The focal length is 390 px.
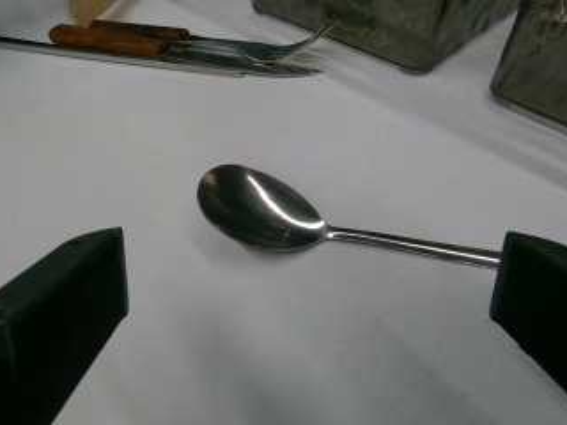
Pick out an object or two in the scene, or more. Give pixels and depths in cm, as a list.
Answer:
- spoon (259, 208): 14.5 cm

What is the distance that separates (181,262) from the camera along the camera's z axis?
0.484 ft

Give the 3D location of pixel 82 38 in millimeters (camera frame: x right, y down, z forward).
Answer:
(-140, -121, 260)

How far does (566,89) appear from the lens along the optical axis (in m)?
0.168

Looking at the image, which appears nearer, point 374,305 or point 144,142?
point 374,305

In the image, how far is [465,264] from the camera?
134 mm

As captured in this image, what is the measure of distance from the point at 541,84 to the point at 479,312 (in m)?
0.115

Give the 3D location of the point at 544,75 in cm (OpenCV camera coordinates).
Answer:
(11.4, -6.0, 17.1)

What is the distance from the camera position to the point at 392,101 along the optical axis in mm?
195

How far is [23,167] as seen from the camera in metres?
0.196

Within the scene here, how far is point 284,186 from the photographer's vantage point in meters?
0.153

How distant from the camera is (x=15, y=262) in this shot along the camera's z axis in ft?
0.515

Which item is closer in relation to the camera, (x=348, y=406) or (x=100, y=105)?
(x=348, y=406)

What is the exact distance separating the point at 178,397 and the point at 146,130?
140 mm

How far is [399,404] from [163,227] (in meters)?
0.108

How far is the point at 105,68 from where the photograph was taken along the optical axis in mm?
253

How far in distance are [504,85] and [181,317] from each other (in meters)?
0.179

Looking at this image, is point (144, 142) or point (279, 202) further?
point (144, 142)
